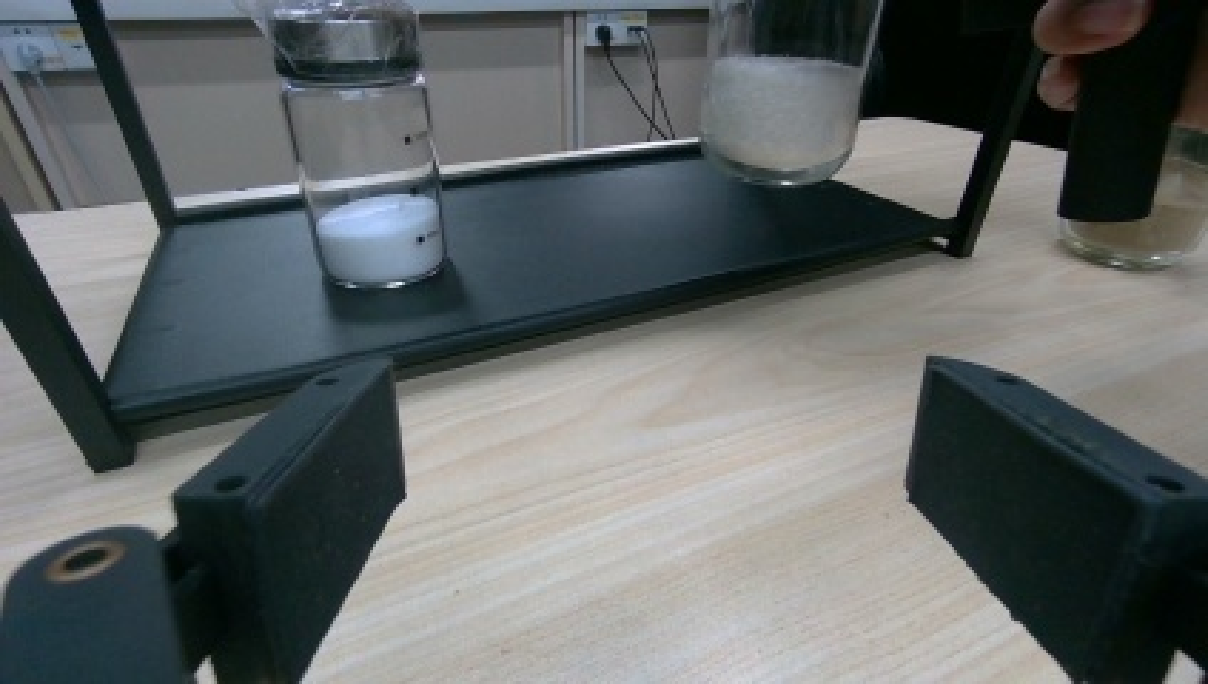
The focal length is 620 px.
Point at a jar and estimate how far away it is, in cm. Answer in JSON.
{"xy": [790, 49], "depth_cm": 20.6}
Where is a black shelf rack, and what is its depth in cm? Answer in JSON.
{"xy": [596, 240], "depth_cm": 32.0}
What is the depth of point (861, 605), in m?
0.148
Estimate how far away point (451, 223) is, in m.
0.340
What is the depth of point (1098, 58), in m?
0.177
